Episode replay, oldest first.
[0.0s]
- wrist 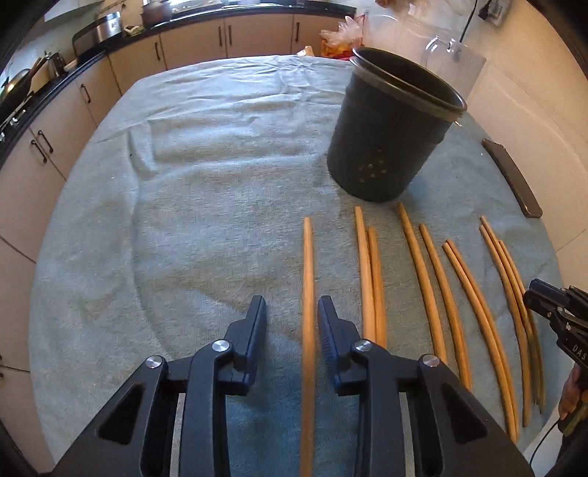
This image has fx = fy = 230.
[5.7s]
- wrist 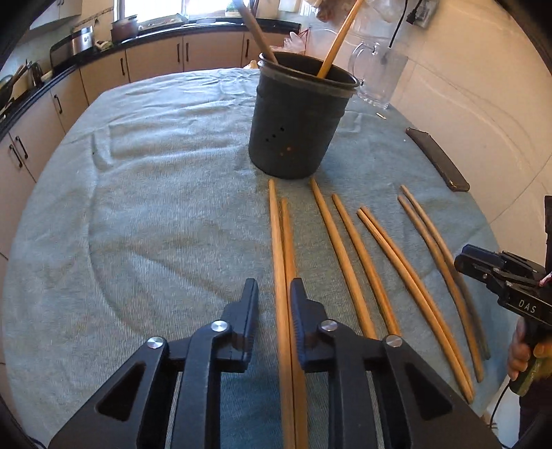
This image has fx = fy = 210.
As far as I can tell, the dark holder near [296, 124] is 14.4 centimetres from the camera.
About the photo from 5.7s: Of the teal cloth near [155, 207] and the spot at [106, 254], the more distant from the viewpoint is the teal cloth near [155, 207].
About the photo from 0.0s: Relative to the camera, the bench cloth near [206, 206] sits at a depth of 15.8 centimetres.
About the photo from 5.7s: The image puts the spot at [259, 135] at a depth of 16.7 centimetres.
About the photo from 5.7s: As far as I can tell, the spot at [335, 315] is 13.2 centimetres from the camera.
